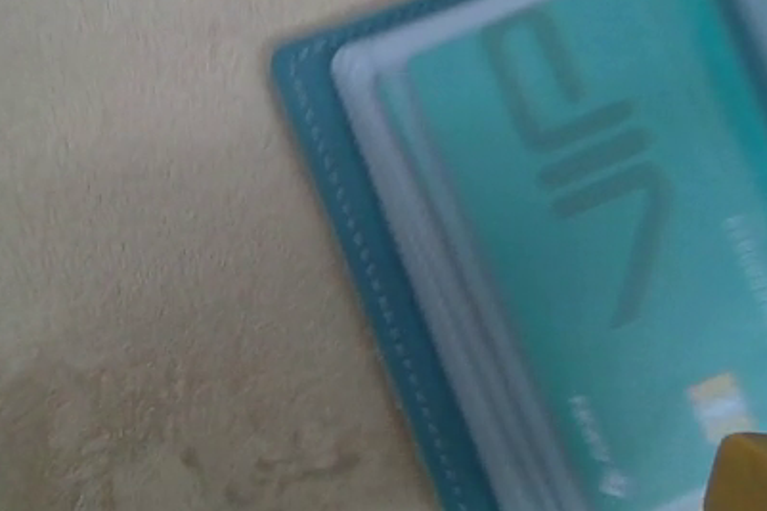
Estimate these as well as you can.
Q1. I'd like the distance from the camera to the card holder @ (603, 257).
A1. 12.9 centimeters

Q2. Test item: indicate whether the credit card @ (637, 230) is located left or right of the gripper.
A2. Right

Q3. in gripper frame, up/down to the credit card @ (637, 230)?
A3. Up 1.0 centimeters

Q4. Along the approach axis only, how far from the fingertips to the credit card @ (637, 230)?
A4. 4.6 centimeters

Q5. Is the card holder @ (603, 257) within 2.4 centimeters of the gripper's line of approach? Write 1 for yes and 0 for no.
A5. 0

